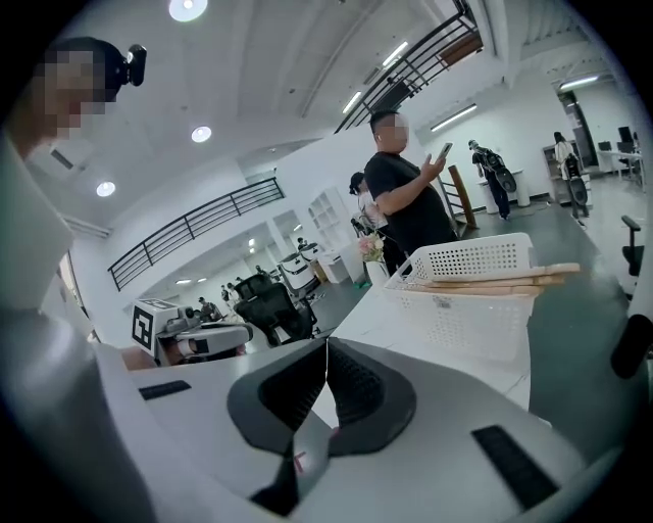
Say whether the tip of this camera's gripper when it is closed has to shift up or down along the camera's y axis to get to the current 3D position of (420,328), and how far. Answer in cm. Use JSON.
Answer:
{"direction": "down", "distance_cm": 13.0}

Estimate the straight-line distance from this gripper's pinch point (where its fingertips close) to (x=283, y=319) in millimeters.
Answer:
1395

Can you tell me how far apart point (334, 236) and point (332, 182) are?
118.8 cm

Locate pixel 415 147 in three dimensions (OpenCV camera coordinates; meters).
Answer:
(1.064, -1.401, 1.462)

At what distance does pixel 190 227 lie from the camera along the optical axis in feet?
11.198

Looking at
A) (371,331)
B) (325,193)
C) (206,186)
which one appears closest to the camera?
(371,331)

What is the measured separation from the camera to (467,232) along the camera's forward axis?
223.7 centimetres

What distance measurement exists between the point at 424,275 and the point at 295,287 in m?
3.596

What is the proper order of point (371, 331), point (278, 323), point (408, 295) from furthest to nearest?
point (278, 323) → point (371, 331) → point (408, 295)

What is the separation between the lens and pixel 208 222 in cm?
367.7

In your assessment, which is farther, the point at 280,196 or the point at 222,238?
the point at 280,196

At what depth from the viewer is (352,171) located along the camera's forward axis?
2.284 metres

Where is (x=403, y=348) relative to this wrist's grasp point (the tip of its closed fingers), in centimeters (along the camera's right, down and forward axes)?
(24.7, 21.8, 31.9)

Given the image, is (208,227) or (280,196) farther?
(280,196)

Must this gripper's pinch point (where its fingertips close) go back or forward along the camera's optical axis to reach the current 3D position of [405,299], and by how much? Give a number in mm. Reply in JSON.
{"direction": "forward", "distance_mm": 259}

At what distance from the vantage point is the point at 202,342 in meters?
0.159

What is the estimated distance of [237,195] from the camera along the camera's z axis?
13.491 ft

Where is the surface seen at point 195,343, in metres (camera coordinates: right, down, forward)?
(-0.177, 0.108, 0.155)

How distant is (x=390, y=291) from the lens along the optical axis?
396mm

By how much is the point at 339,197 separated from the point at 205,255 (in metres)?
3.988

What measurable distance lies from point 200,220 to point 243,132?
9.541 feet

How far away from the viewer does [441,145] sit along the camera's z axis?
2.661m

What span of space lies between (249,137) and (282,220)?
294.9 cm

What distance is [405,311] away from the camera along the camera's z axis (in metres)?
0.390

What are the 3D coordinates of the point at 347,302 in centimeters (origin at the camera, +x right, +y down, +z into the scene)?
(32.2, 64.7, 247.5)

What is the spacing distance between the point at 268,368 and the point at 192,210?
5311 mm

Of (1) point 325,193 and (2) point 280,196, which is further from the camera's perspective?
(2) point 280,196
